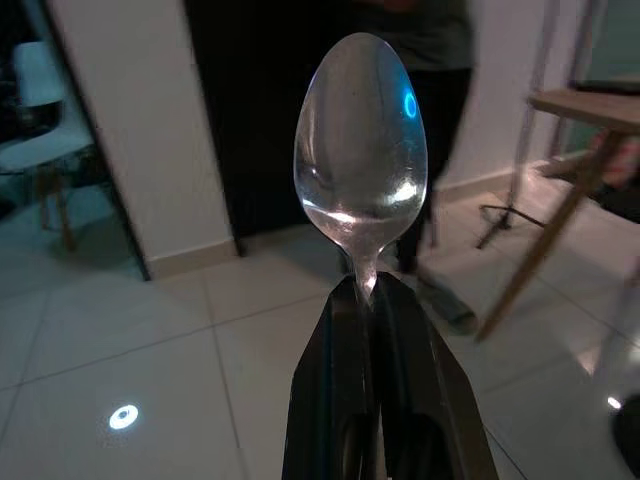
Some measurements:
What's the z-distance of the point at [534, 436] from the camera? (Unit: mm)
892 millimeters
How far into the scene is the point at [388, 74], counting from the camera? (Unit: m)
0.121 meters
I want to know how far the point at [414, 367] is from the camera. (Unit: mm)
69 millimeters
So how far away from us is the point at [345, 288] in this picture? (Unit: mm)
92 millimeters
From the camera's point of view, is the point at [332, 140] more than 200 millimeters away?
no
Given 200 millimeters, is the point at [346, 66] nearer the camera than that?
yes
